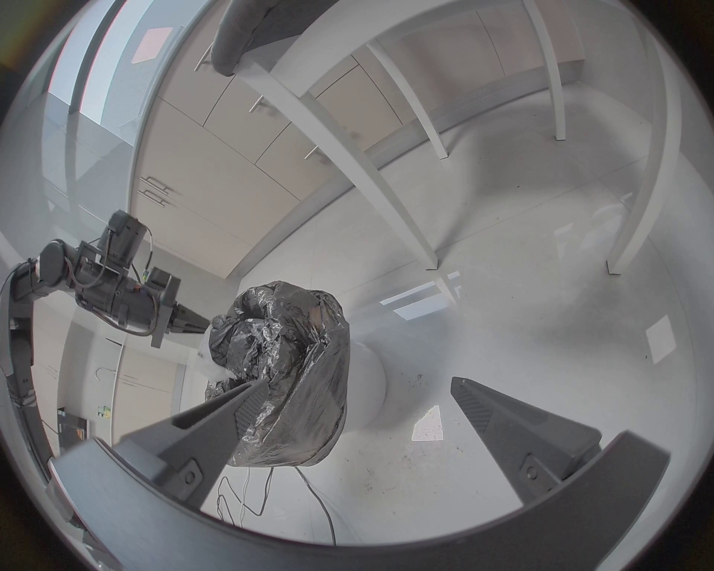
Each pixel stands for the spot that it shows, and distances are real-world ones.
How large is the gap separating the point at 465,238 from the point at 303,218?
0.707 metres

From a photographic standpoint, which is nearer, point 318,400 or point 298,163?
point 318,400

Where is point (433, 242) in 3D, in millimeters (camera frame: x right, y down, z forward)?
(167, -97, 394)

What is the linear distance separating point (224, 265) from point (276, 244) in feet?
1.166

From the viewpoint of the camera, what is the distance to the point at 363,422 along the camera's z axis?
302 millimetres

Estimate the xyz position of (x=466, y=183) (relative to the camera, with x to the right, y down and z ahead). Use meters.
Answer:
(0.265, -0.249, 0.392)

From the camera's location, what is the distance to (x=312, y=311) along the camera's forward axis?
0.199 m

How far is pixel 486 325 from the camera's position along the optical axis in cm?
27.0

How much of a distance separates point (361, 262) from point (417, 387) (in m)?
0.333

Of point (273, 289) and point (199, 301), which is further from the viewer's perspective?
point (199, 301)

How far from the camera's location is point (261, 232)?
0.812 metres

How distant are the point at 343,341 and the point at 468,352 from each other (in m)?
0.217

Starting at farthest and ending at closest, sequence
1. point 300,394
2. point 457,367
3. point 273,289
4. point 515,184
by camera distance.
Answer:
1. point 515,184
2. point 457,367
3. point 273,289
4. point 300,394

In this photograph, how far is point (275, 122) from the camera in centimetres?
43.6

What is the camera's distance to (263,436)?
0.129 metres

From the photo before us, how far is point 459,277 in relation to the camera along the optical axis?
33.0 centimetres

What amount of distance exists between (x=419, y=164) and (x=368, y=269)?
1.250 ft

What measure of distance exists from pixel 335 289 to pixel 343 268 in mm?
63

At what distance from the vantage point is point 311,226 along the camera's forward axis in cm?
80.6

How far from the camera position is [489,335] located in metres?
0.261

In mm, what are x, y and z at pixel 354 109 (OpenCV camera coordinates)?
(-7, -510, 431)

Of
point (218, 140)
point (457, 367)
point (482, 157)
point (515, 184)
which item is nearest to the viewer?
point (457, 367)

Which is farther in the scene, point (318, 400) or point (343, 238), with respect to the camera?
point (343, 238)
